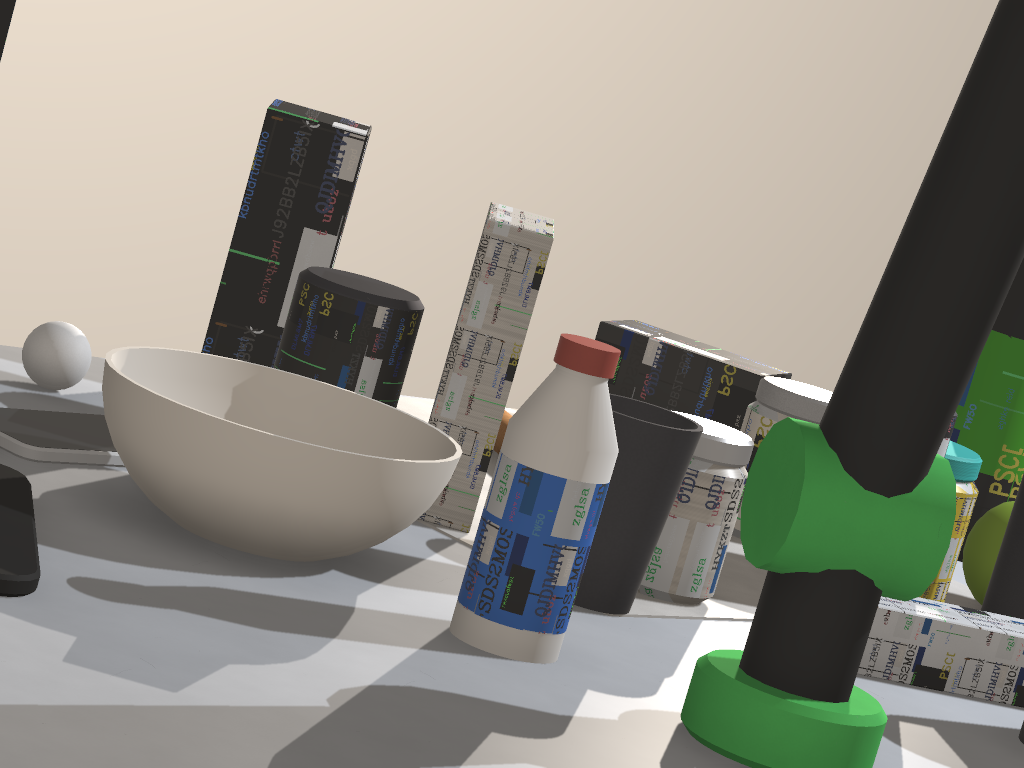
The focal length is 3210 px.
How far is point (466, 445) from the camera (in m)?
1.77
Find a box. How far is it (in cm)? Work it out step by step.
Pixel: (487, 352)
Endpoints: (436, 523), (524, 211)
Apparent size = √((524 − 436)² + (523 − 211)²) = 324 px
Real size ≈ 18.4 cm
Depth = focal length × real size ÷ apparent size = 3210 × 18.4 ÷ 324 = 182.3 cm
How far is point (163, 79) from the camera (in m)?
5.66
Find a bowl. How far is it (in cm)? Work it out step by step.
Pixel: (264, 470)
Endpoints: (106, 419), (431, 505)
Apparent size = √((431 − 106)² + (505 − 419)²) = 336 px
Real size ≈ 16.6 cm
Depth = focal length × real size ÷ apparent size = 3210 × 16.6 ÷ 336 = 158.6 cm
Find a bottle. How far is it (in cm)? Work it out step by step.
Pixel: (542, 510)
Endpoints: (500, 655), (591, 339)
Apparent size = √((591 − 500)² + (655 − 339)²) = 329 px
Real size ≈ 15.7 cm
Depth = focal length × real size ÷ apparent size = 3210 × 15.7 ÷ 329 = 153.2 cm
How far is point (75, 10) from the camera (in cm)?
554.7
